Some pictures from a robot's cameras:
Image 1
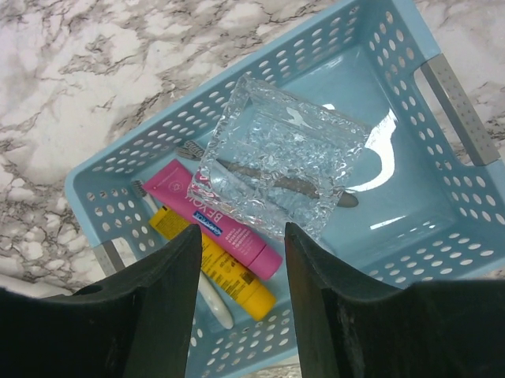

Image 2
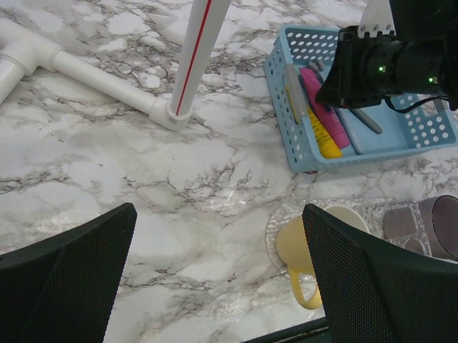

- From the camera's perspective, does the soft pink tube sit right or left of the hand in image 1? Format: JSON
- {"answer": "left"}
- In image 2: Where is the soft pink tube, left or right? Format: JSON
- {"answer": "right"}
